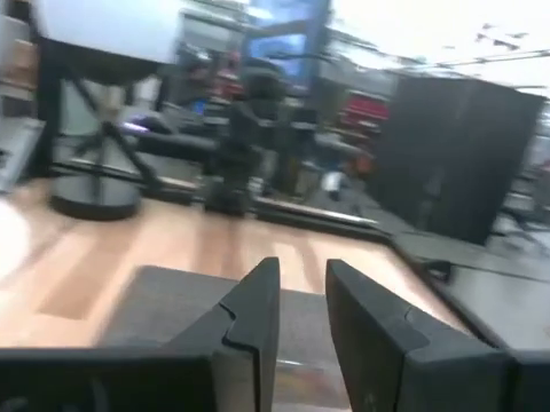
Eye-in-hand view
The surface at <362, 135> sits 474.8 centimetres from the camera.
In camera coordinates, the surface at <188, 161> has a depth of 110.9 centimetres.
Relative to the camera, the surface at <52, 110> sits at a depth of 67.8 centimetres.
